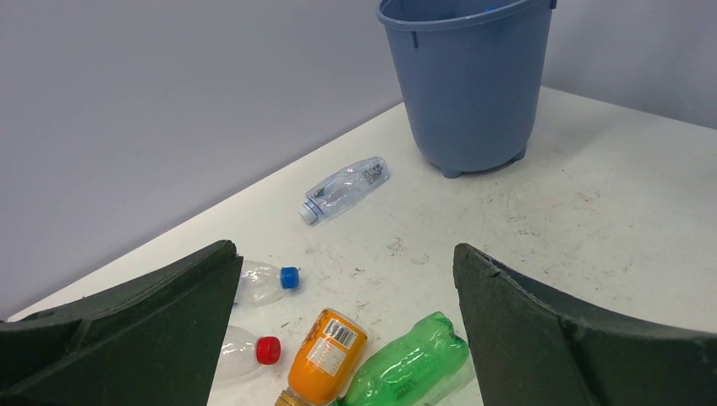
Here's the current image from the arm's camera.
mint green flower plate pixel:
can't see any mint green flower plate
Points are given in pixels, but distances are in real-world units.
Distance (the point at (x=39, y=282), the point at (x=447, y=290)):
69.9 cm
estimated depth of the green bottle:
37.1 cm
depth to the point at (x=232, y=117):
68.8 cm
